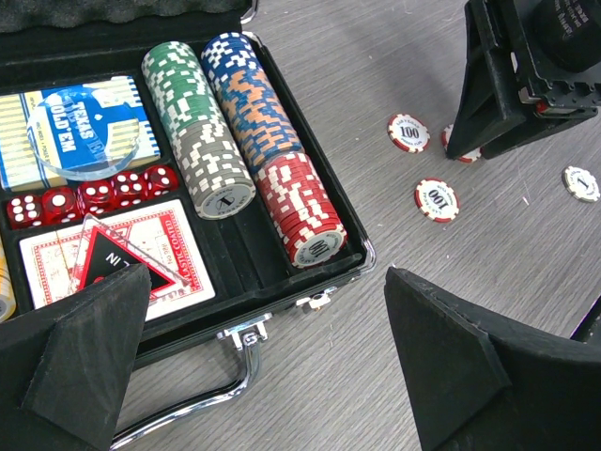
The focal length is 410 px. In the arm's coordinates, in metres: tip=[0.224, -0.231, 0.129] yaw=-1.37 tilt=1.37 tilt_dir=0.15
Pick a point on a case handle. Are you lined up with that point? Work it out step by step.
Case handle: at (247, 334)
Where the gripper would land if lowered vertically: (232, 328)
Error right in the picture ≈ 0.010 m
Error up in the picture ≈ -0.001 m
Picture right, in the arm's axes = (cos(yaw), sin(yaw)) = (cos(-1.37), sin(-1.37)) = (0.199, -0.980)
Picture up, in the arm's axes = (-sin(yaw), cos(yaw)) = (0.980, 0.199)
Move = error right · picture right + error up · picture up = 0.010 · (0.199, -0.980) + (-0.001) · (0.980, 0.199) = (0.001, -0.010) m
Target = tip + move = (0.224, -0.231) + (0.001, -0.010) = (0.225, -0.241) m
Length of the move = √(0.001² + (-0.010)²) = 0.010 m
Lined up (within 0.02 m)? 0.010 < 0.02, so yes
